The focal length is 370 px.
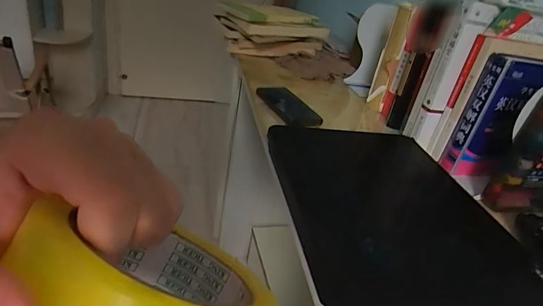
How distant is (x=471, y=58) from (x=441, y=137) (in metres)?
0.127

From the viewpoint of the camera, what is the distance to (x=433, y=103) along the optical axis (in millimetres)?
602

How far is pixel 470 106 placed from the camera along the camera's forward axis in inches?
21.82

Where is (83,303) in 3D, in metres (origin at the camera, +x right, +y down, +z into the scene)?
(-0.059, 0.047, 0.116)

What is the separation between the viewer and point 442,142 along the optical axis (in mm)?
603

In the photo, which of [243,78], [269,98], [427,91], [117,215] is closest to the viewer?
[117,215]

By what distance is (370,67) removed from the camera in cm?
87.1

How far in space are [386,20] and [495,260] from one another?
506mm

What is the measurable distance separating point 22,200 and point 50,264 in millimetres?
37

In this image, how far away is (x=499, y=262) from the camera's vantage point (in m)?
0.415

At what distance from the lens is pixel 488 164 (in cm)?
58.5

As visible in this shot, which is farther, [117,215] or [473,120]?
[473,120]

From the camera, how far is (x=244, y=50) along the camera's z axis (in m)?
0.984

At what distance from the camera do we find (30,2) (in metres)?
1.814

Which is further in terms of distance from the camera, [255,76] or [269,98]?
[255,76]

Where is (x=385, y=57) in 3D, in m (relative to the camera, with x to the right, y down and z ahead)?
(0.225, -0.189, 0.731)

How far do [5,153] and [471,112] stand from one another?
576 millimetres

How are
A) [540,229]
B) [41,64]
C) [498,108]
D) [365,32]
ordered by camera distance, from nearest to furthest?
[540,229], [498,108], [365,32], [41,64]

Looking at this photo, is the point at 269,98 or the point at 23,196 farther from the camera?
the point at 269,98

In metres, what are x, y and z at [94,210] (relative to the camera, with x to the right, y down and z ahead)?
(-0.064, 0.021, 0.133)

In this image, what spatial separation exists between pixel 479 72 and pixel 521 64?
56mm

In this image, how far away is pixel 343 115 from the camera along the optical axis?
2.923ft

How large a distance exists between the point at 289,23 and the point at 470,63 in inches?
20.38
